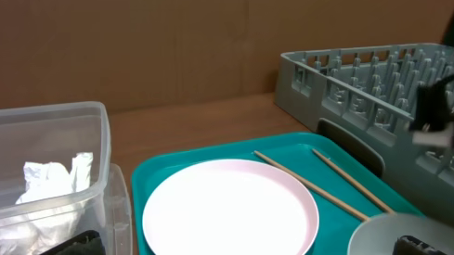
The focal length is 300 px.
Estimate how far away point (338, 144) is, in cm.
48.8
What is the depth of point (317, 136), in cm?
49.2
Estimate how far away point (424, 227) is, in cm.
28.7
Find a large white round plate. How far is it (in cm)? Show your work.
Position in the image: (231, 218)
Opposite edges: (143, 223), (317, 223)
Size in pixels = 317 - 143 = 174 px
Physical size: about 18.0 cm
Distance from the camera = focal length * physical size / size in pixels = 300 * 18.0 / 174 = 31.0 cm
